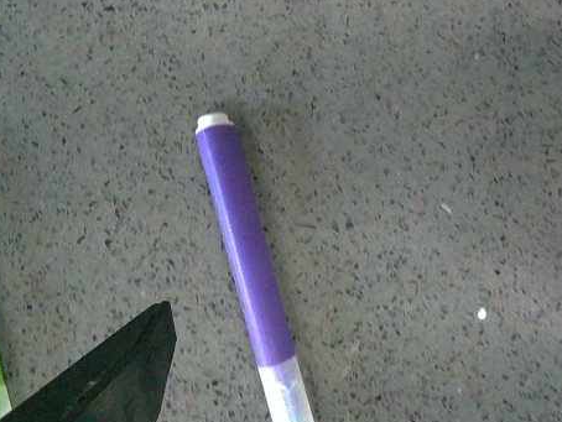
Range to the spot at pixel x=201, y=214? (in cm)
Approximately 19.9 centimeters
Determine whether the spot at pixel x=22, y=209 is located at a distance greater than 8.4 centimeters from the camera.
Yes
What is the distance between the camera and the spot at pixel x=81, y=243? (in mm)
Approximately 201 millimeters
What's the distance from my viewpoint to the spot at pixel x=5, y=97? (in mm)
Approximately 208 millimeters
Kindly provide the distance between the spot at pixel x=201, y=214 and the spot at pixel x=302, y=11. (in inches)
Approximately 3.6 inches
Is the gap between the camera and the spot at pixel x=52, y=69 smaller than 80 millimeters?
No
